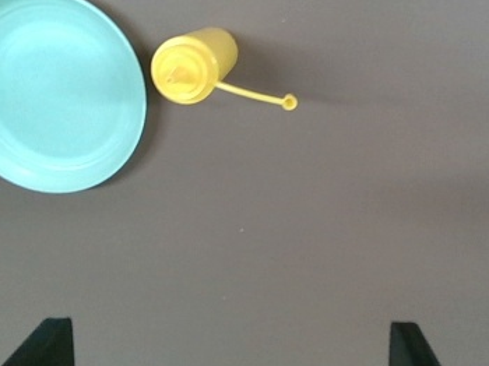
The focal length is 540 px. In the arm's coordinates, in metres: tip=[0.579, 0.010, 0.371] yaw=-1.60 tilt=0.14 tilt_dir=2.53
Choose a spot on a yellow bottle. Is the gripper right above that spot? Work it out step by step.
Yellow bottle: at (192, 63)
Going straight down, the gripper lands at: (286, 109)
Offset right in the image ≈ -0.058 m
Offset up in the image ≈ 0.059 m
Image right, in the arm's axes = (cos(yaw), sin(yaw)) = (cos(-1.60), sin(-1.60)) = (-0.029, -1.000)
Image up, in the arm's axes = (-sin(yaw), cos(yaw)) = (1.000, -0.029)
Move = offset right × image right + offset up × image up = -0.058 × (-0.029, -1.000) + 0.059 × (1.000, -0.029) = (0.061, 0.056) m
New position = tip + move = (0.579, 0.010) + (0.061, 0.056) = (0.640, 0.066) m
Distance to move = √(0.061² + 0.056²) = 0.083 m
Lined up (within 0.02 m)? 0.083 ≥ 0.02, so no
